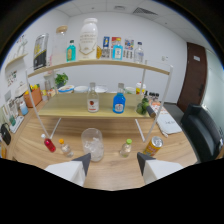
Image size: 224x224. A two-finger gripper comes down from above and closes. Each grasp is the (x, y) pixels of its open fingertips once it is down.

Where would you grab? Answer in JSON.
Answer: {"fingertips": [[61, 151], [67, 140]]}

